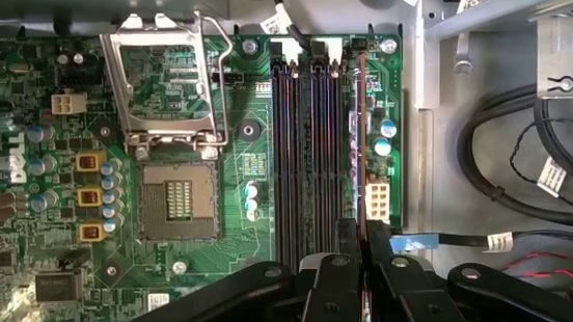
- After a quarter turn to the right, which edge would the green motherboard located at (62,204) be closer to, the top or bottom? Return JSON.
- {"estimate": "top"}
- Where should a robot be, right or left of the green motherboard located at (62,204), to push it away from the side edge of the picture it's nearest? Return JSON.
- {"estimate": "left"}
